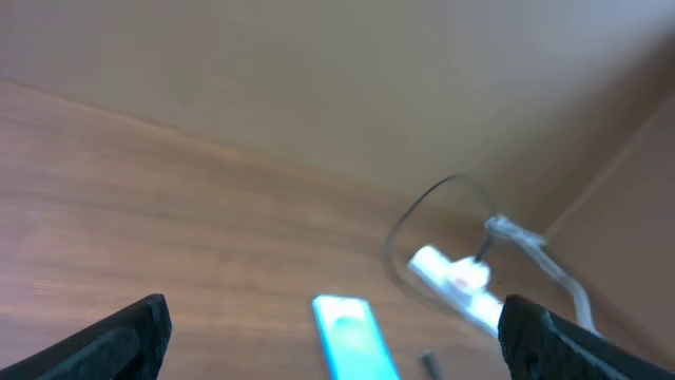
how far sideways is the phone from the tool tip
right: 1.7 centimetres
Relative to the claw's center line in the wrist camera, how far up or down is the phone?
down: 21.9 centimetres
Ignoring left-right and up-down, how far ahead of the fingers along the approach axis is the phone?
roughly 16.8 centimetres
